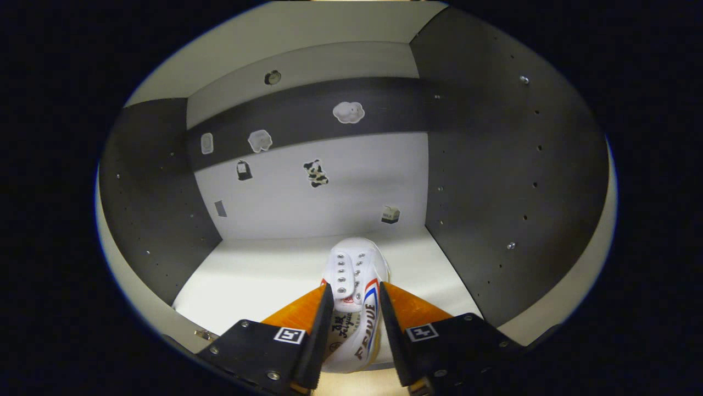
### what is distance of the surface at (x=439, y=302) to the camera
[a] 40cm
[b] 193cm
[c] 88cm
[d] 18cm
[d]

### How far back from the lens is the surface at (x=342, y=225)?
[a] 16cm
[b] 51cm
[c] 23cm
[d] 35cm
[d]

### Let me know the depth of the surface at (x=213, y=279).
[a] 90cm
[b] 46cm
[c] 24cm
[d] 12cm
[c]

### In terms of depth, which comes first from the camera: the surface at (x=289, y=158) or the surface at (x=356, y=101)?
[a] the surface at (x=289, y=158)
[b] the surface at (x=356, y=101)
[b]

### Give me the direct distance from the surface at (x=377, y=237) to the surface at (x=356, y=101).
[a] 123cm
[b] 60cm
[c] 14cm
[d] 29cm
[d]

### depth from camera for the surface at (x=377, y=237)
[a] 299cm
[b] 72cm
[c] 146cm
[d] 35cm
[d]

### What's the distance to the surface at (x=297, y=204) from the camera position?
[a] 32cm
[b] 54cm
[a]

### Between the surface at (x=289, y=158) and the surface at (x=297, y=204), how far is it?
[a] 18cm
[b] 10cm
[b]

